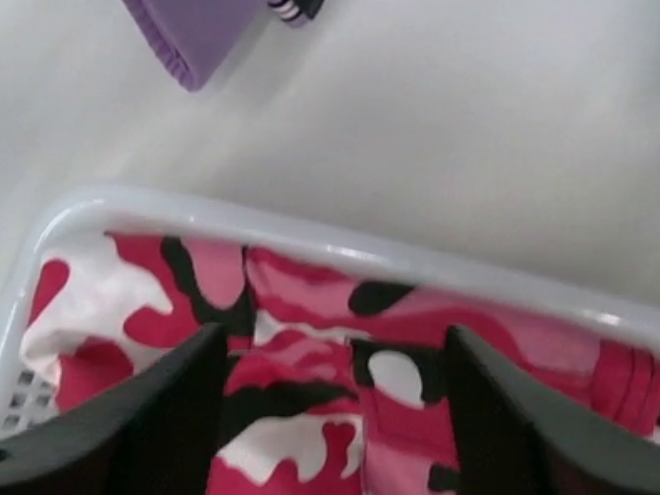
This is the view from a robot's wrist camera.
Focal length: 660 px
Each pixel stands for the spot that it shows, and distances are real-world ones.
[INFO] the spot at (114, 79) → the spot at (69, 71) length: 3cm.
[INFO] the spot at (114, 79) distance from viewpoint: 42cm.
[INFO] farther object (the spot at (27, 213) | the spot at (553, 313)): The spot at (27, 213).
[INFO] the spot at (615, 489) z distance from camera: 6cm.
